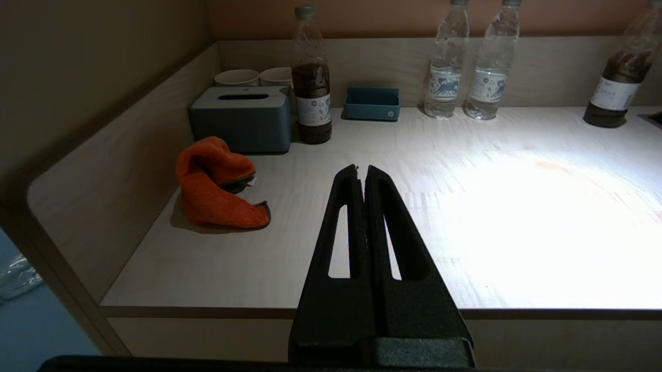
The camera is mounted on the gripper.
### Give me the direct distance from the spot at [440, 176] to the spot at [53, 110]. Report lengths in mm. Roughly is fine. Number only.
496

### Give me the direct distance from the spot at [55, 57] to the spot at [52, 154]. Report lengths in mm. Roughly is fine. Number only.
94

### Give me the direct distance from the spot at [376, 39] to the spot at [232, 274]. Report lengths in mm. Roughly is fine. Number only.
538

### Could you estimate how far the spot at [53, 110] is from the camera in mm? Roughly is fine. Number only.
320

